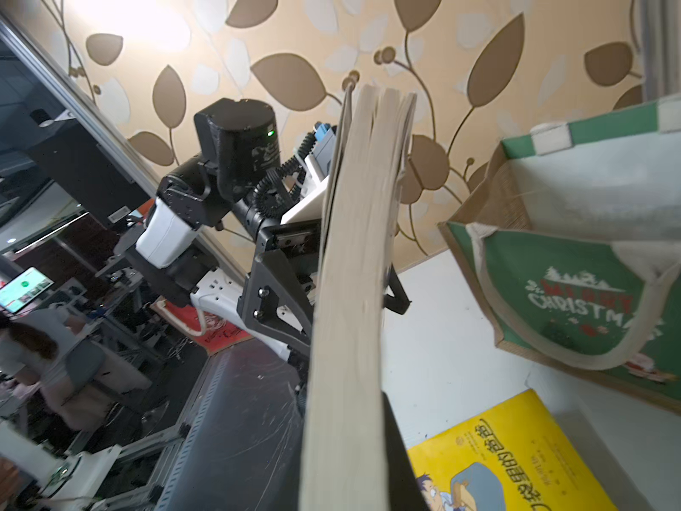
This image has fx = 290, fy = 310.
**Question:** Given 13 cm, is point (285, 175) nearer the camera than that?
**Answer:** No.

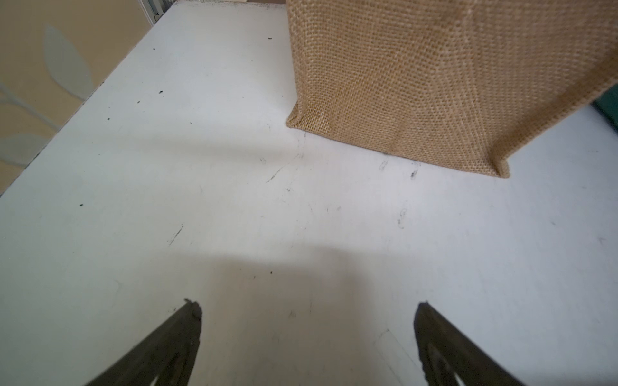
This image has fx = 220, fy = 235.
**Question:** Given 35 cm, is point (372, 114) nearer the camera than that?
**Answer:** Yes.

